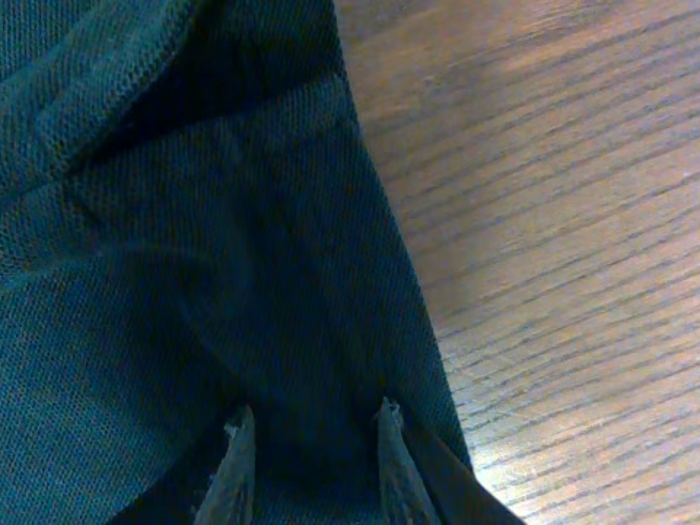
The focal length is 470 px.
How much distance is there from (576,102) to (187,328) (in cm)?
8.7

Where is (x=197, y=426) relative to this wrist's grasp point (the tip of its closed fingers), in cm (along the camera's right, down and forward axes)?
(-2.4, -0.1, 0.1)

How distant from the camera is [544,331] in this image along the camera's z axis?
0.102 meters

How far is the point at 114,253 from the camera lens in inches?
3.40

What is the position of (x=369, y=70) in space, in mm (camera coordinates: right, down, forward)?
(3, -36, 88)

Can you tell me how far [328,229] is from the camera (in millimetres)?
90

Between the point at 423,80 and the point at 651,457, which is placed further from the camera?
the point at 651,457

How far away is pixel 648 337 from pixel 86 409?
118 millimetres

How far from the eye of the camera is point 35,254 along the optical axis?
0.278 ft

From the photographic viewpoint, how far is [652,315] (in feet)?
0.340

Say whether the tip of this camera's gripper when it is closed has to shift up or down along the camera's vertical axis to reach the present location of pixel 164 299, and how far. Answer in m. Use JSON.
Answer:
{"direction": "up", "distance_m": 0.027}

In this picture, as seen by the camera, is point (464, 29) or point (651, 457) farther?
point (651, 457)

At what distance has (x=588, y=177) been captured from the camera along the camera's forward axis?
9.6cm

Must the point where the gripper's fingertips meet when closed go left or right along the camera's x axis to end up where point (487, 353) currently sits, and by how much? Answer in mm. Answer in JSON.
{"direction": "right", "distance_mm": 36}

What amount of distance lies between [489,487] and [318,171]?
79mm

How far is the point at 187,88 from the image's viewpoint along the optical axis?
83 millimetres

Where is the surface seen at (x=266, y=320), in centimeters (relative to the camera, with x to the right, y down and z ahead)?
(-1.7, 1.1, 9.2)

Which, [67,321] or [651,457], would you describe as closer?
[67,321]

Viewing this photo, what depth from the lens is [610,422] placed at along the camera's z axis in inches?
4.24

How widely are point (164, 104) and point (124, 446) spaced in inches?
2.73

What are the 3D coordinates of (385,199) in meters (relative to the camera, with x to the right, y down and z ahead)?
(0.007, -0.012, 0.091)

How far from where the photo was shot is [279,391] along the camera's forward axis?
95mm

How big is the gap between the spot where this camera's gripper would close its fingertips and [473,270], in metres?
0.046

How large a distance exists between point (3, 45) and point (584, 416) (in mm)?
137
